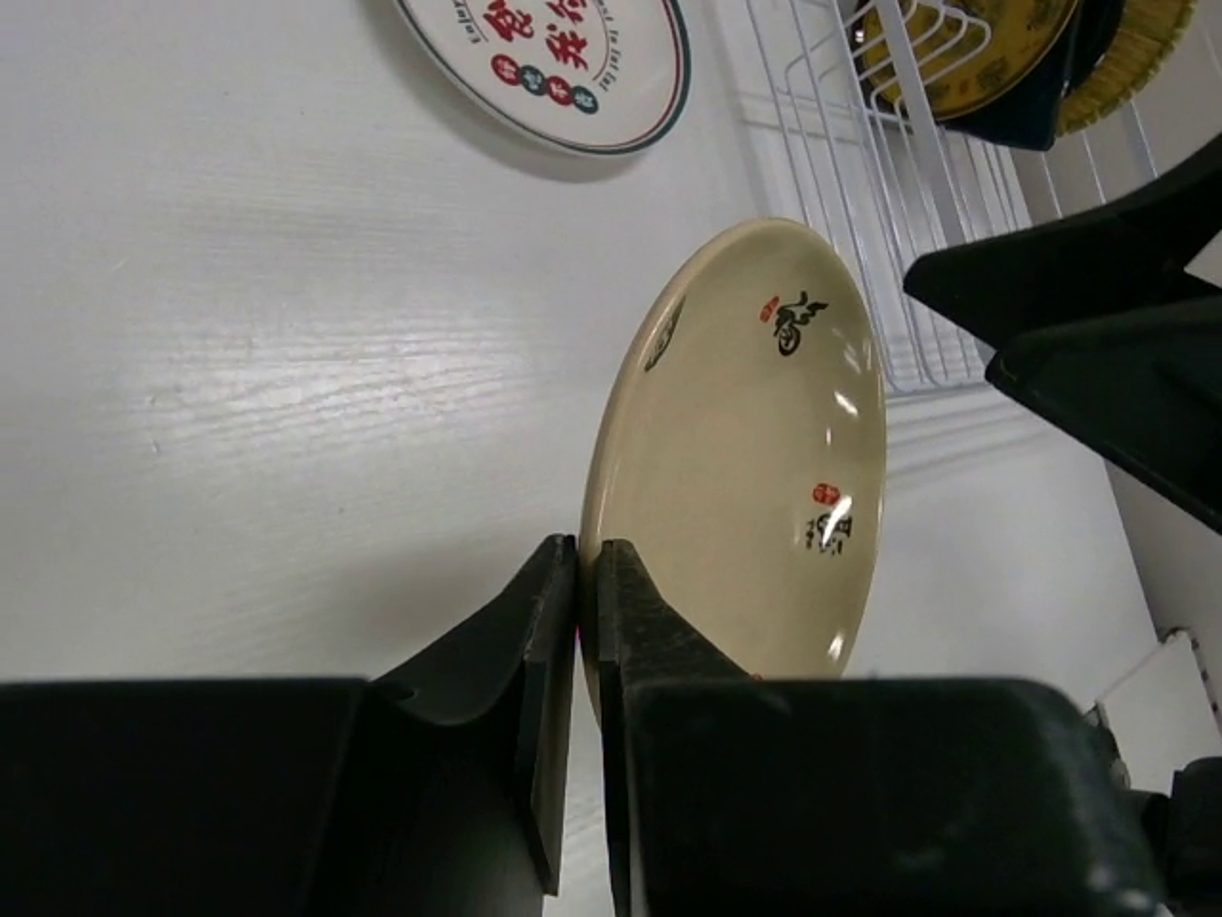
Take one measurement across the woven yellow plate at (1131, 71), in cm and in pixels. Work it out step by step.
Real span: about 3.5 cm
Opposite edges: (1104, 53), (1148, 81)
Span in the image = sqrt((1148 - 1104)^2 + (81 - 53)^2) = 52 px
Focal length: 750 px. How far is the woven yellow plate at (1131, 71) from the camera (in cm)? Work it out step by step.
Distance from the camera = focal length * real span / span in the image = 750 * 3.5 / 52 = 50.5 cm
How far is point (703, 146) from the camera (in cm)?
43.3
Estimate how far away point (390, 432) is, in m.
0.29
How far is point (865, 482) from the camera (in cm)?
23.4
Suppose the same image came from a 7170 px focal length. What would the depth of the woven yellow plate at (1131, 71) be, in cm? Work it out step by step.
Distance from the camera = focal length * real span / span in the image = 7170 * 3.5 / 52 = 482.6 cm
